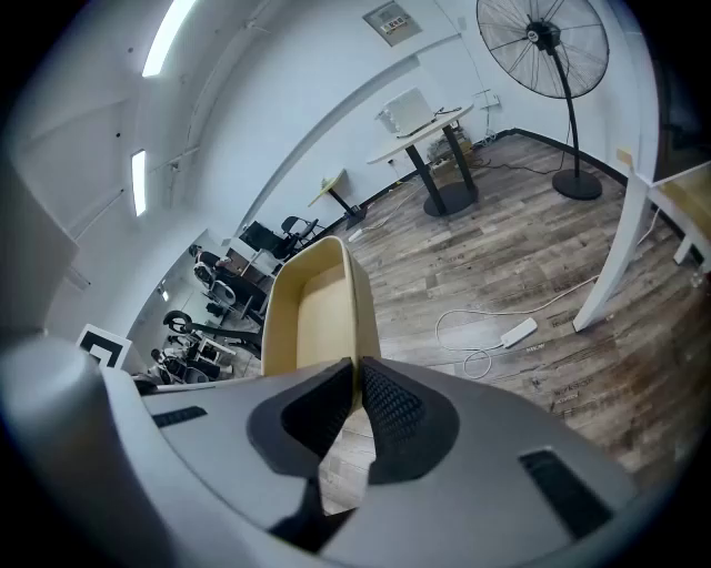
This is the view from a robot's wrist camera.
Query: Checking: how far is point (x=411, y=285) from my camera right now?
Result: 1.27 metres
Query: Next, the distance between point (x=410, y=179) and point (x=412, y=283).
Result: 2.15 metres
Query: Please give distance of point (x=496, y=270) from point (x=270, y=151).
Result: 3.65 metres
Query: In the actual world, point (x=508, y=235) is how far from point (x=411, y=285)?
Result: 0.80 metres
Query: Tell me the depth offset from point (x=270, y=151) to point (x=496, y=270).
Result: -1.52 metres
